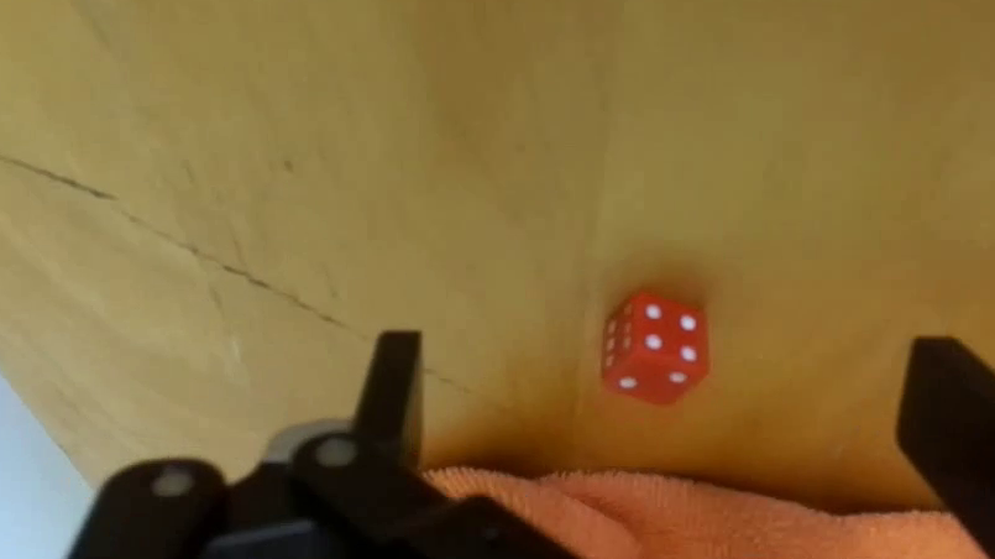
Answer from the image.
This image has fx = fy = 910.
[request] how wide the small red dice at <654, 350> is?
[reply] approx. 2.1 cm
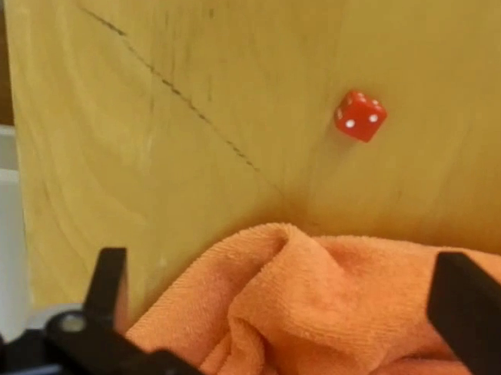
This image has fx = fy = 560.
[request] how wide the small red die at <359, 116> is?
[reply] approx. 1.9 cm
